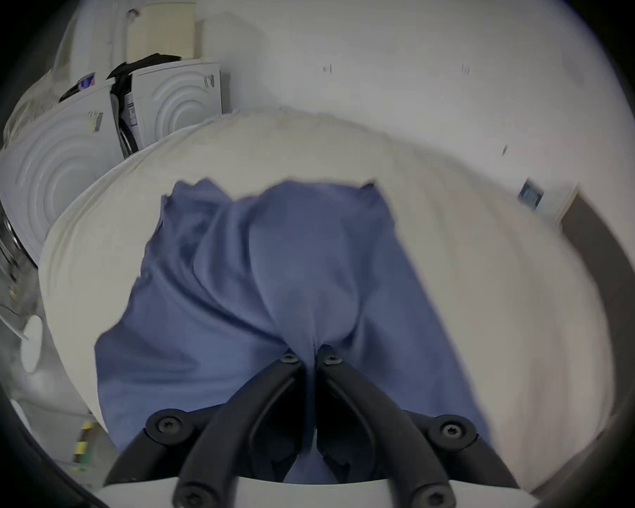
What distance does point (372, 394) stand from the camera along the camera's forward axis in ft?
0.191

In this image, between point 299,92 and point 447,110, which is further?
point 299,92

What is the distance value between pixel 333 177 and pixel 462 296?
0.285 m

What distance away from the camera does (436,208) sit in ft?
1.075

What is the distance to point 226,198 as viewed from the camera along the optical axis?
10.19 inches

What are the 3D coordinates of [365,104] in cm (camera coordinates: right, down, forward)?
(23.6, -74.2, 79.4)

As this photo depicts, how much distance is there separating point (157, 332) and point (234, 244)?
0.369ft

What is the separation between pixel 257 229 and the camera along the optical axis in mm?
189

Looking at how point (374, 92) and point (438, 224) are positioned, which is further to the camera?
point (374, 92)

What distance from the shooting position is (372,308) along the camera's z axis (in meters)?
0.169

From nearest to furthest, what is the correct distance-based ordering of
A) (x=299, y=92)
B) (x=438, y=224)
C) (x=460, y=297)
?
(x=460, y=297), (x=438, y=224), (x=299, y=92)

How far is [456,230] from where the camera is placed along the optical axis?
0.966ft

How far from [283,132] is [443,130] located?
0.786m

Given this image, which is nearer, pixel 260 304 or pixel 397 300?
pixel 260 304

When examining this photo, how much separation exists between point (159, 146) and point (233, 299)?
641mm

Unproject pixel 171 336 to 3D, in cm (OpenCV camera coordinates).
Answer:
(-12.7, 7.2, 13.3)

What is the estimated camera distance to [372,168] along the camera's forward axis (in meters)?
0.402

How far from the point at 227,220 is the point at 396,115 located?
99.0 cm

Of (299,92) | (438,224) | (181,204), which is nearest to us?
(181,204)

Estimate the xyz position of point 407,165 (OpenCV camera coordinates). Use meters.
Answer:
(0.240, -0.236, 0.467)

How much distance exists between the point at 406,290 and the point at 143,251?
31.8 centimetres

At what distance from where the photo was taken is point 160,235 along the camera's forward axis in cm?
20.4

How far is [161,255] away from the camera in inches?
7.15
